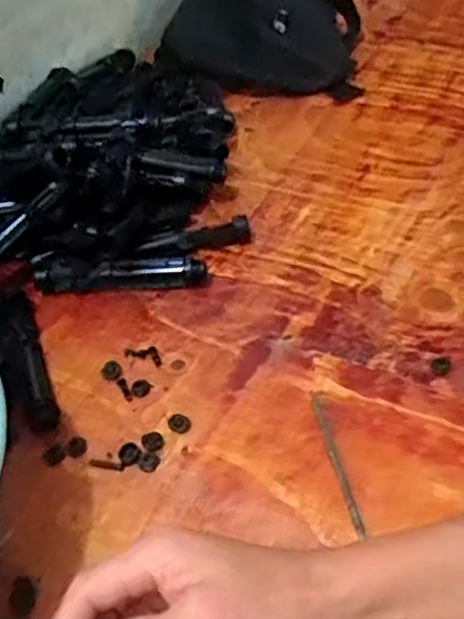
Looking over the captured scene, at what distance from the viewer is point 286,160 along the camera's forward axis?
2.220 ft

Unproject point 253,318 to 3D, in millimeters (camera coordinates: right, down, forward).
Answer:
(17, 8, 538)

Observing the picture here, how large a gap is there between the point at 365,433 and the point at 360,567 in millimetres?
141

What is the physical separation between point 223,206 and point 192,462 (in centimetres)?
27.5

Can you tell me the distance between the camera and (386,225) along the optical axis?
1.925 feet

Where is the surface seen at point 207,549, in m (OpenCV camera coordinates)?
(-0.012, 0.116, 0.315)

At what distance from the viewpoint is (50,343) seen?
21.35 inches

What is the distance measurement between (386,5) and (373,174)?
349 mm

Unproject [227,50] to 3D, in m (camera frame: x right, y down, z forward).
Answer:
(-0.004, -0.283, 0.760)

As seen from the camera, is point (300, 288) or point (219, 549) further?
point (300, 288)

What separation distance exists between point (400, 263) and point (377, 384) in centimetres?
12.9

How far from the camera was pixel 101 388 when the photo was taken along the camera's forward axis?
19.91 inches

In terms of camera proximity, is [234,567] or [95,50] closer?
[234,567]

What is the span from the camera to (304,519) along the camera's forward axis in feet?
1.355

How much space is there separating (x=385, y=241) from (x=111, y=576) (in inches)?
14.77

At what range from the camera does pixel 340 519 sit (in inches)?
16.10

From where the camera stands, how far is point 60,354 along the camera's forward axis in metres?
0.534

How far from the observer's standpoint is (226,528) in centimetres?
41.5

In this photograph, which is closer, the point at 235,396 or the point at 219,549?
the point at 219,549

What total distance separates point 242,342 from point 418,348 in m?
0.136

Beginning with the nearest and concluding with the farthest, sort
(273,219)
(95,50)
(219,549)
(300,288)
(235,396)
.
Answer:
(219,549) → (235,396) → (300,288) → (273,219) → (95,50)

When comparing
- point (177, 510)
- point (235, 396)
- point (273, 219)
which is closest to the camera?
point (177, 510)

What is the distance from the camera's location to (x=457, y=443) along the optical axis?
437 mm
